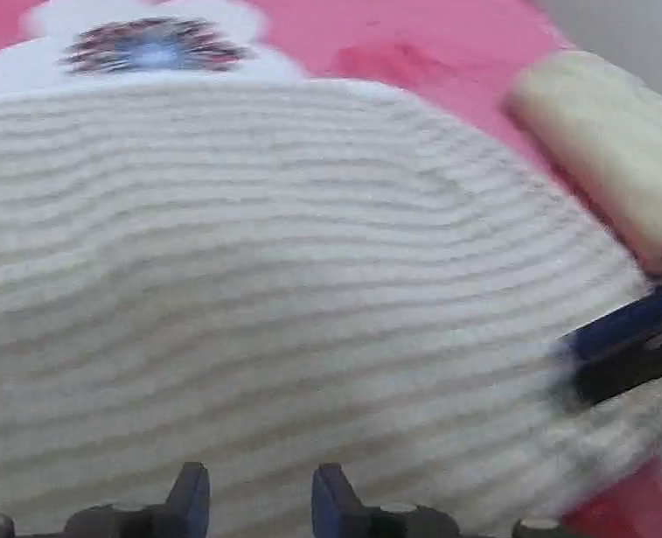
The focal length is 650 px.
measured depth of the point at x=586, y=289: 34.1cm
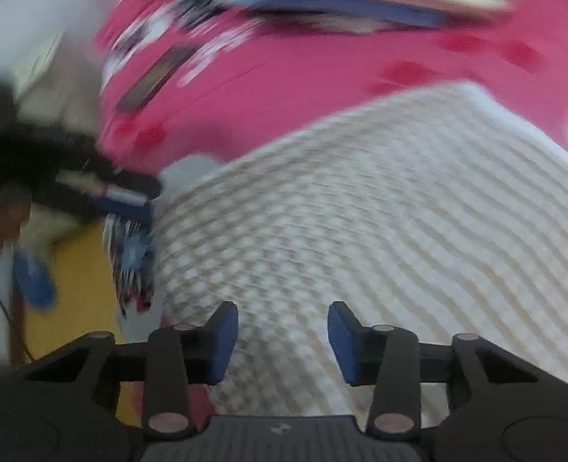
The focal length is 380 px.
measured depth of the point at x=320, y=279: 25.0cm
